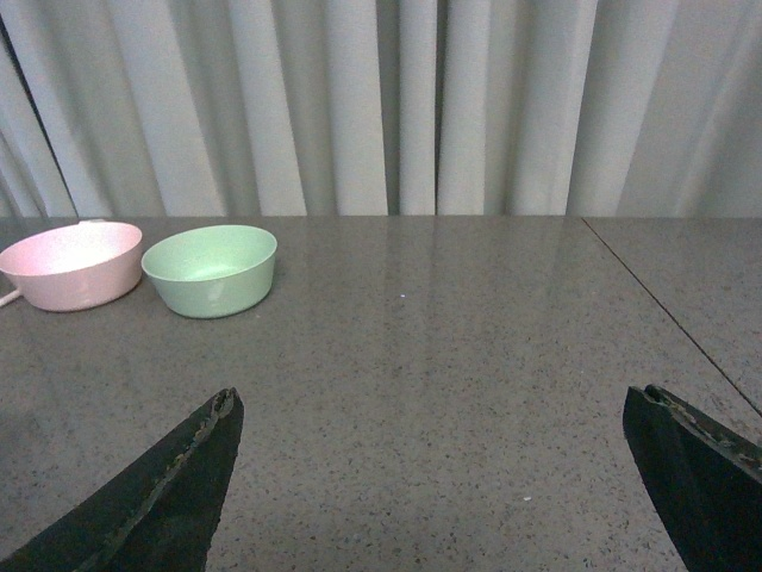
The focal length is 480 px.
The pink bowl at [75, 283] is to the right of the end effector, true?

no

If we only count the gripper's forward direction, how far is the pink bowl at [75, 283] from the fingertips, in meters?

~0.277 m

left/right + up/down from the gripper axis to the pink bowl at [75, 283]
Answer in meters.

0.272 m left and 0.127 m down

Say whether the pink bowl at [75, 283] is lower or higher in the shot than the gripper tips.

higher

